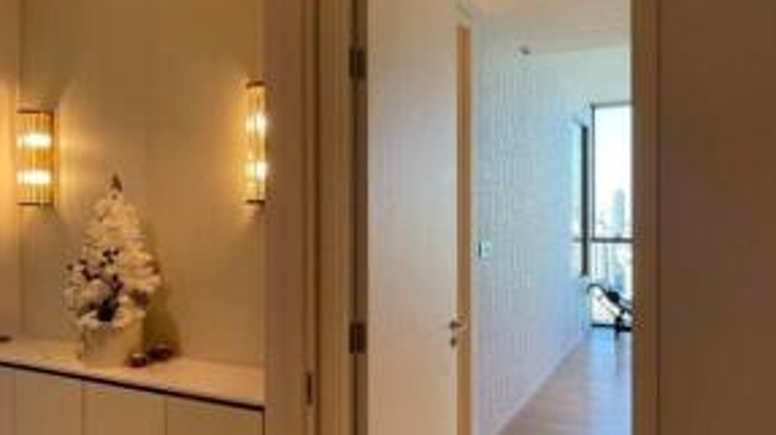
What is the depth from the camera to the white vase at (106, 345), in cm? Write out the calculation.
Opposite edges: (78, 352), (143, 342)
Actual size parallel to the image plane ≈ 25.5 cm
Apparent size = √((143 - 78)² + (352 - 342)²) = 66 px
Focal length ≈ 610 px
Depth = focal length × actual size / apparent size = 610 × 25.5 / 66 = 235.7 cm
